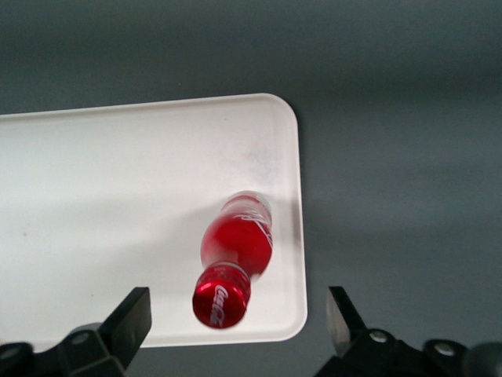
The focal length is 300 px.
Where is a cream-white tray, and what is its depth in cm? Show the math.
Pixel: (101, 195)
Edge pixels: (142, 104), (154, 347)
Size in the image = sqrt((154 - 142)**2 + (347 - 104)**2) = 243 px
Actual size ~ 27.0 cm
Depth = focal length * actual size / size in the image = 300 * 27.0 / 243 = 33.3 cm
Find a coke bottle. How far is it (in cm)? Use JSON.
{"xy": [235, 251], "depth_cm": 18.1}
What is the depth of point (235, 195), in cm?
31.8
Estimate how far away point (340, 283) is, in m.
0.334
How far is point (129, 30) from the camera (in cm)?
29.8
